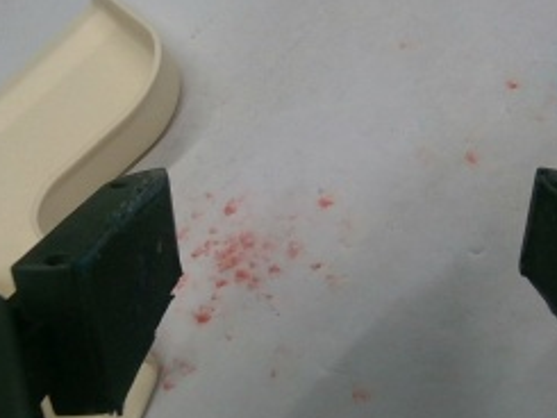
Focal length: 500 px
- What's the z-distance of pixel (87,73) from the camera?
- 8.9 inches
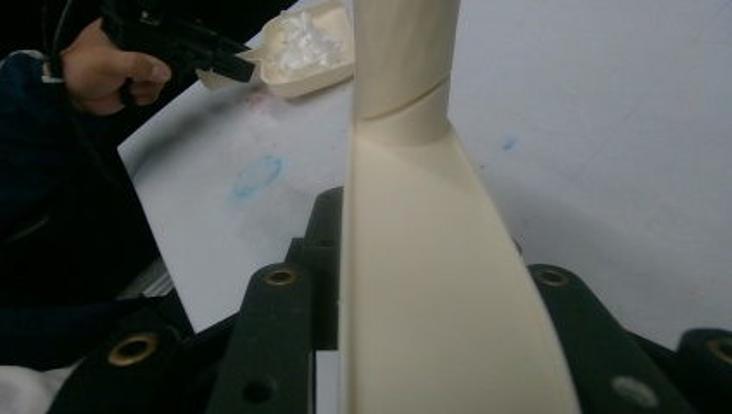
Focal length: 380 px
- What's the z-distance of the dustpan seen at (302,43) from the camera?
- 15.3 inches
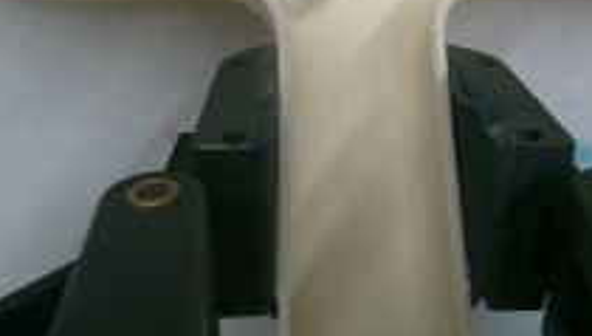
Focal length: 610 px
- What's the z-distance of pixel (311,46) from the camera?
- 3.9 inches
